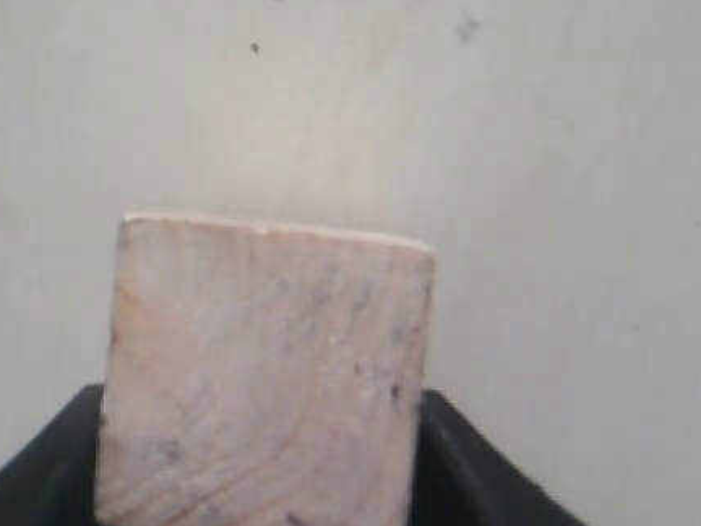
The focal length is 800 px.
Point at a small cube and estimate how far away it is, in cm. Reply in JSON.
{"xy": [268, 351], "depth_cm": 9.2}
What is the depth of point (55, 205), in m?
0.153
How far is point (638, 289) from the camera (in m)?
0.144
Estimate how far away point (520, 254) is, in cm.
14.6
